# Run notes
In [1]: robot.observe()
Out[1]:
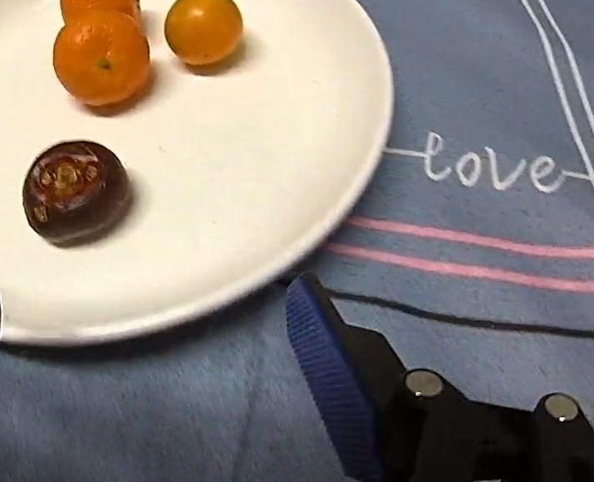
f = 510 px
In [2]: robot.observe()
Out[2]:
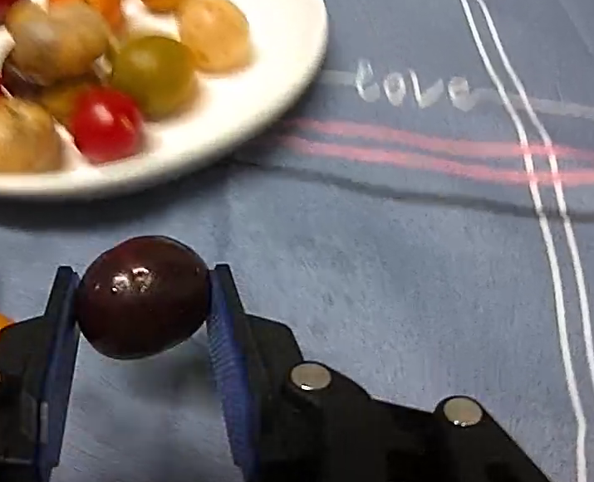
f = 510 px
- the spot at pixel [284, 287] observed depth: 7 in
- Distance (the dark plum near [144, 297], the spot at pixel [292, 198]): 4 in
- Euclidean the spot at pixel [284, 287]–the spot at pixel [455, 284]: 3 in
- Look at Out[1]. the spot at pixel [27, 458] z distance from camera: 6 in
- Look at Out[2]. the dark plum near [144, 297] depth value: 4 in
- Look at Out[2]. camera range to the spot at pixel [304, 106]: 10 in
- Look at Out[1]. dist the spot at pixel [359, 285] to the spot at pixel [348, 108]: 3 in
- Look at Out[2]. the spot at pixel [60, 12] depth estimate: 7 in
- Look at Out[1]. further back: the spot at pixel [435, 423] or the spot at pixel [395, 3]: the spot at pixel [395, 3]
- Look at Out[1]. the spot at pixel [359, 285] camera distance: 7 in
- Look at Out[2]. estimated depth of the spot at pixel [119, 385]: 6 in
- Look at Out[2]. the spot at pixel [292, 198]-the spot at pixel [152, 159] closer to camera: the spot at pixel [152, 159]
